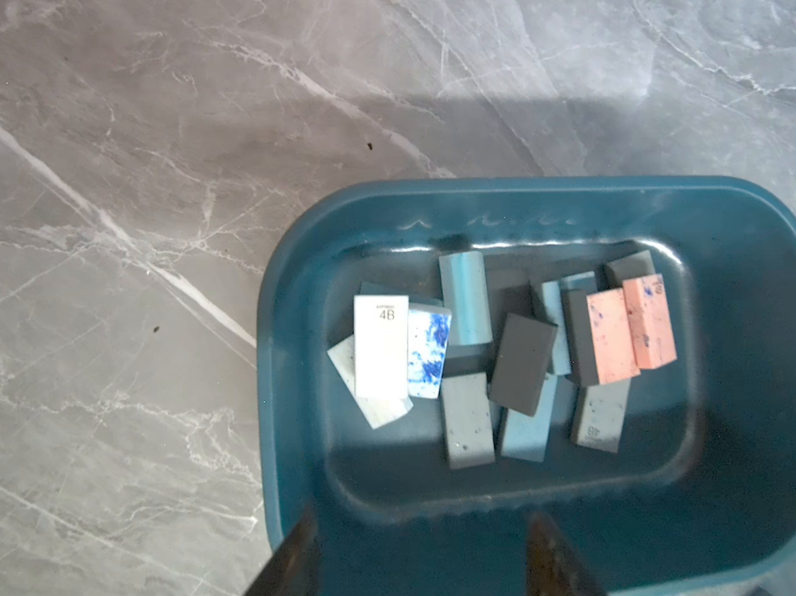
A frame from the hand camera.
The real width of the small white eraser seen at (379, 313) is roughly 2.4 cm.
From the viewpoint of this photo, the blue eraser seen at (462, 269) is 21.3 cm away.
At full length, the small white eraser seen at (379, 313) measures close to 4.4 cm.
